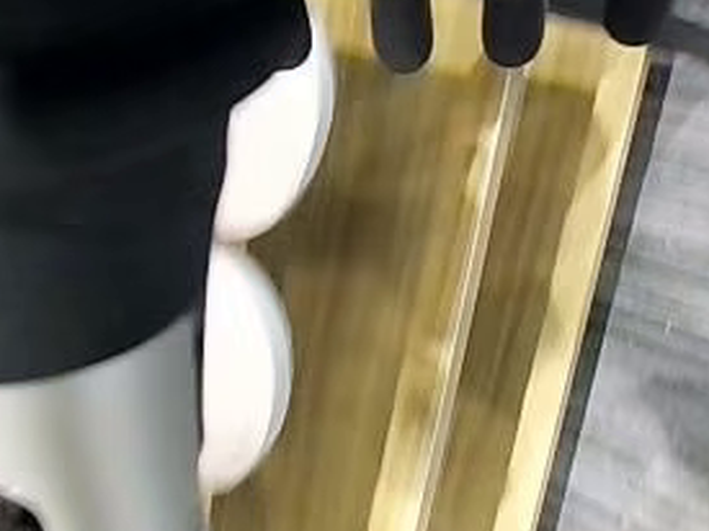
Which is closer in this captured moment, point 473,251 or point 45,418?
point 45,418

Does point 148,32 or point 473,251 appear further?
point 473,251

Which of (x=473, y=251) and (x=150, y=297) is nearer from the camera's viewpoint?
(x=150, y=297)

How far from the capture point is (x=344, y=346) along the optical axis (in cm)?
47.7

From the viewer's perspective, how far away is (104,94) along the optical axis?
4.8 cm

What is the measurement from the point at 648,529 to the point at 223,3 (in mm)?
716

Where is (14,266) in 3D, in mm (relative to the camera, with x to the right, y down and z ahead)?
(-21, 0, 50)

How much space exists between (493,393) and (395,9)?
0.506m

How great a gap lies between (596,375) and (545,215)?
0.181 metres

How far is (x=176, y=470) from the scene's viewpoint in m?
0.065

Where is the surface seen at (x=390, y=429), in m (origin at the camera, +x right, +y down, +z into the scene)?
(0.021, 0.093, 0.464)

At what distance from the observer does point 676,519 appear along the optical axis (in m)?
0.667

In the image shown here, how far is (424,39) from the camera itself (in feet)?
0.565

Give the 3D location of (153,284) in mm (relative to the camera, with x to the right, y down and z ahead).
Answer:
(-14, 1, 57)

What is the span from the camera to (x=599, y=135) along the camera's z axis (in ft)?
1.865

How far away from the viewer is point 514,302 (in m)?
0.611

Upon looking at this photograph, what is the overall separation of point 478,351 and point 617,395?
0.142 metres

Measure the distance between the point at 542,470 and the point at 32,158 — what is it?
634 millimetres

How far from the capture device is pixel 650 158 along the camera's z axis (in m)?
0.644

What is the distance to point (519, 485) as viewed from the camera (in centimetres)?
64.0
